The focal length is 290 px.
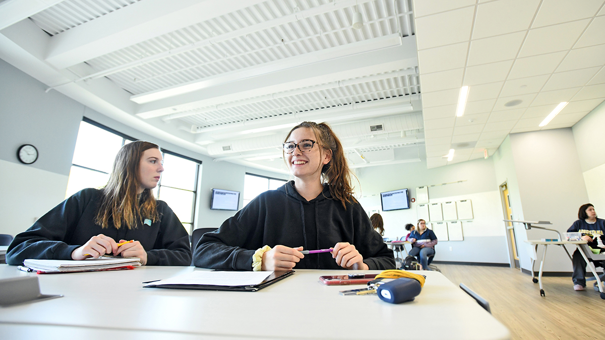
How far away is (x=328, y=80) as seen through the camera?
4.77 meters

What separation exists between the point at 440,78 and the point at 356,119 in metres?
3.07

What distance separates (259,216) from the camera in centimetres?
141

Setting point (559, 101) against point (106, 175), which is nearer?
point (559, 101)

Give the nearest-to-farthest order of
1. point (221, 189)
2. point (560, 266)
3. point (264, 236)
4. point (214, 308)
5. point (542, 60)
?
point (214, 308)
point (264, 236)
point (542, 60)
point (560, 266)
point (221, 189)

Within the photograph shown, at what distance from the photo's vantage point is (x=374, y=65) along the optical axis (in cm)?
439

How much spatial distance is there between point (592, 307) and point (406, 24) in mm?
4038

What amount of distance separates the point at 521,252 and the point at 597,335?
4737mm

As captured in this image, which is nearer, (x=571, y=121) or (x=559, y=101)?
(x=559, y=101)

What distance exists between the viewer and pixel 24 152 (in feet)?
14.5

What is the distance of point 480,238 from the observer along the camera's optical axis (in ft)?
26.6

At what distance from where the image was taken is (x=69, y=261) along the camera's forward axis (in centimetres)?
105

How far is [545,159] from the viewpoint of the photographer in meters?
5.76

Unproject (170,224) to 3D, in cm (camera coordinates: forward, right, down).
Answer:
(173, -80, 33)

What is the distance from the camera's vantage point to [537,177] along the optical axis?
5.77 metres

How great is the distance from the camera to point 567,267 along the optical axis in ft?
17.5

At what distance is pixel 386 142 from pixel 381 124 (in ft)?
5.41

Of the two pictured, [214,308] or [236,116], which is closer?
[214,308]

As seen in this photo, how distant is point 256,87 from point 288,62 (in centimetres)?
104

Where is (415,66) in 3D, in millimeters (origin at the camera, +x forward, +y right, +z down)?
(4453, 1755, -1618)

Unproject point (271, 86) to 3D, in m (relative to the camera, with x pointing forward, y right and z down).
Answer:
(4.97, -0.54, -1.45)

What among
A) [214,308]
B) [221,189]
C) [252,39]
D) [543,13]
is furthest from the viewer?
[221,189]

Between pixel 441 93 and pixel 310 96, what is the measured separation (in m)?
2.51
